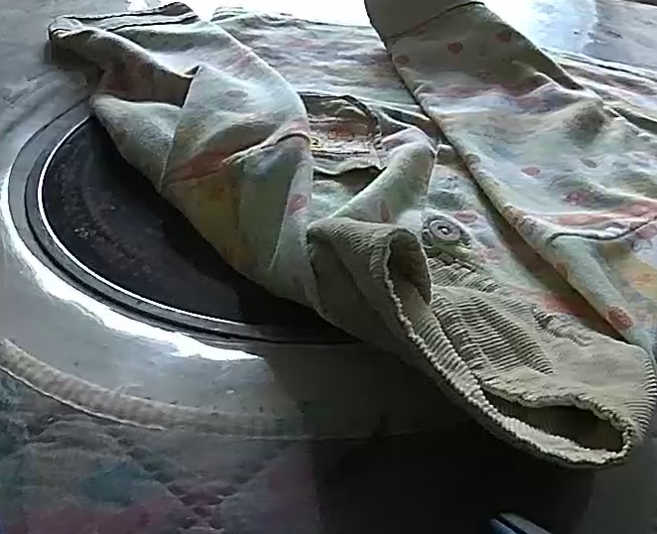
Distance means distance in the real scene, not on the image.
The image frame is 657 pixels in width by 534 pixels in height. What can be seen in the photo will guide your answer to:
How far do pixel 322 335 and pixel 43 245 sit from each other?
0.390 feet

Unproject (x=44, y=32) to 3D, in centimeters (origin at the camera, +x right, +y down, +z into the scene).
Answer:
(-19.7, -17.1, 48.2)

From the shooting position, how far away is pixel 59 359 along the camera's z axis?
22.6 centimetres

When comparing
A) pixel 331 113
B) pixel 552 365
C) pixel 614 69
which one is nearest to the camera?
pixel 552 365

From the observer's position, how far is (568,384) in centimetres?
19.0

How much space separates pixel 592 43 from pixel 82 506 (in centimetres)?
51.0

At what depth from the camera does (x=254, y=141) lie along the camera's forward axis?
0.294m

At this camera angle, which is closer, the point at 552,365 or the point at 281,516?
the point at 281,516

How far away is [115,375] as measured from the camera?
0.222 m

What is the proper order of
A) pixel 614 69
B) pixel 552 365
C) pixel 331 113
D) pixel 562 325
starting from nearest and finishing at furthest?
pixel 552 365
pixel 562 325
pixel 331 113
pixel 614 69

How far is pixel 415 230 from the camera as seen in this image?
0.953 ft

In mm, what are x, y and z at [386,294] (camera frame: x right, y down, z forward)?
(14, 7, 180)

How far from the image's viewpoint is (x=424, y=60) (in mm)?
434

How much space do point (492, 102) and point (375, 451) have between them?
0.245 metres

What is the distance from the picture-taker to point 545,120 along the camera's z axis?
379mm

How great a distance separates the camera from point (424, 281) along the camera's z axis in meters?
0.189

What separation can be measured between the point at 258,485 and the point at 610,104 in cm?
33.6

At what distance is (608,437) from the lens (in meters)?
0.163

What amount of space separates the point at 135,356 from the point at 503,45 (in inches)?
12.18

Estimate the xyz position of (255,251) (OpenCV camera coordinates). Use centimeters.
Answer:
(-2.5, -0.5, 25.8)

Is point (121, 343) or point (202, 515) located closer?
point (202, 515)

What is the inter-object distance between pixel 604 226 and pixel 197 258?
0.168 m

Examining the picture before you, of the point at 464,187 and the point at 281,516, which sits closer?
the point at 281,516
